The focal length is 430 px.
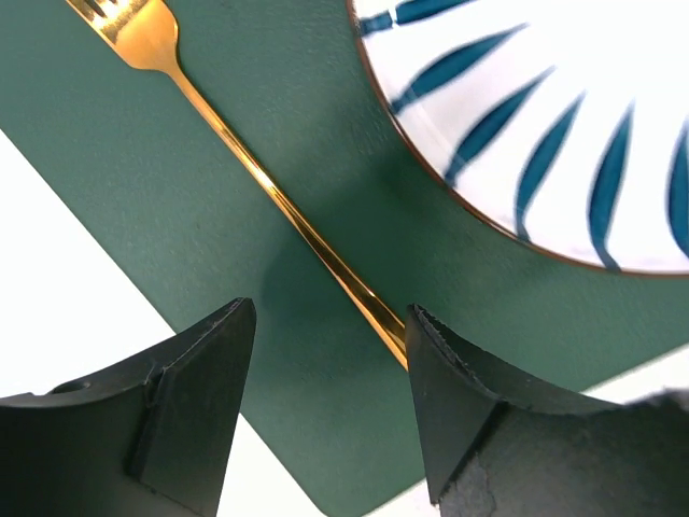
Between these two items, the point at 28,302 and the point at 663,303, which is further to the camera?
the point at 28,302

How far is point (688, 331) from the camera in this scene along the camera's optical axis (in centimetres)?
15.5

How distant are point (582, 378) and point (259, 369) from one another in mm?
128

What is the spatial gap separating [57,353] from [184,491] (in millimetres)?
133

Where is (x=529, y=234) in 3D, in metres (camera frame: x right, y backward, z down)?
(0.060, -0.135, -0.009)

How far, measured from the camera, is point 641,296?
6.02 inches

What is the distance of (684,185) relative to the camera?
13.3 cm

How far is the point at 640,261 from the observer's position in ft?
0.443

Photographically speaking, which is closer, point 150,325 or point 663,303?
point 663,303

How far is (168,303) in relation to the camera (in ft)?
0.555

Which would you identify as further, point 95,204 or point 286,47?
point 95,204

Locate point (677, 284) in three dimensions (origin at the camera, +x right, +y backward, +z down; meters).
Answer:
(0.121, -0.151, 0.008)

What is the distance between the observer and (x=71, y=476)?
0.057 metres

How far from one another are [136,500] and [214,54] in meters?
0.132

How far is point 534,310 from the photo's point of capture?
0.517 ft

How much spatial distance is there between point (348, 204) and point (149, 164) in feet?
0.245

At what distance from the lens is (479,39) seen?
0.423 feet
